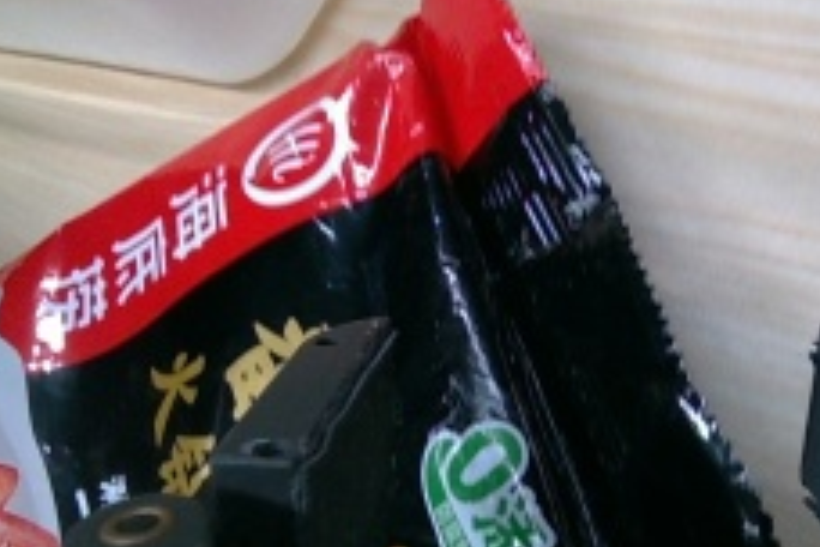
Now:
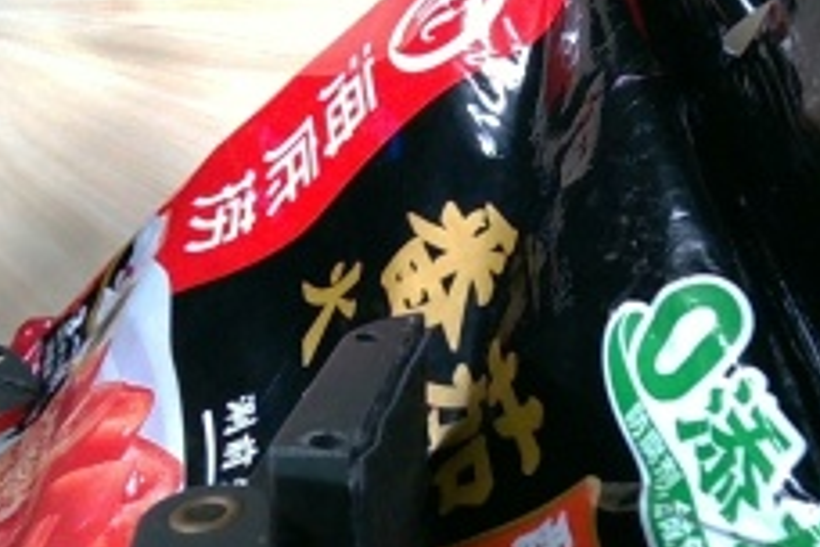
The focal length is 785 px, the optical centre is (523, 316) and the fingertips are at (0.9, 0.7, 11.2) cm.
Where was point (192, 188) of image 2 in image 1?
[32, 264]
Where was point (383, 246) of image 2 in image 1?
[228, 346]
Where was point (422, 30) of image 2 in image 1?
[273, 170]
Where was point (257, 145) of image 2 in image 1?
[104, 235]
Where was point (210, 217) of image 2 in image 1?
[61, 299]
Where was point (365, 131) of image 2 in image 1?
[215, 244]
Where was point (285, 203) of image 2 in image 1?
[134, 294]
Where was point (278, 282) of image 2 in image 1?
[128, 365]
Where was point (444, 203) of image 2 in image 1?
[286, 318]
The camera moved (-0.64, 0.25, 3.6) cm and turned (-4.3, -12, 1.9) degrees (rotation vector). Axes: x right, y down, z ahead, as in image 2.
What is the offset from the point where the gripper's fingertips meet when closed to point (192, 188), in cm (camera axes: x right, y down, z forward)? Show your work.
In image 1: (32, 264)
Lens distortion: too large to triangulate
Depth ~ 16.2 cm
Right of the camera = (x - centre x) * depth / focal length = (192 - 523) * 16.2 / 785 = -6.8 cm
Down from the camera = (y - centre y) * depth / focal length = (188 - 316) * 16.2 / 785 = -2.6 cm
Offset = (right, down, depth) - fingertips = (-6.8, -2.6, 16.2) - (0.9, 0.7, 11.2) = (-7.7, -3.3, 5.0) cm
Between the fingers? no
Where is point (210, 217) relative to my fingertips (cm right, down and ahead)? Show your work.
In image 1: (61, 299)
Lens distortion: too large to triangulate
Depth ~ 15.2 cm
Right of the camera = (x - centre x) * depth / focal length = (210 - 523) * 15.2 / 785 = -6.1 cm
Down from the camera = (y - centre y) * depth / focal length = (217 - 316) * 15.2 / 785 = -1.9 cm
Offset = (right, down, depth) - fingertips = (-6.1, -1.9, 15.2) - (0.9, 0.7, 11.2) = (-7.0, -2.6, 4.0) cm
Between the fingers? no
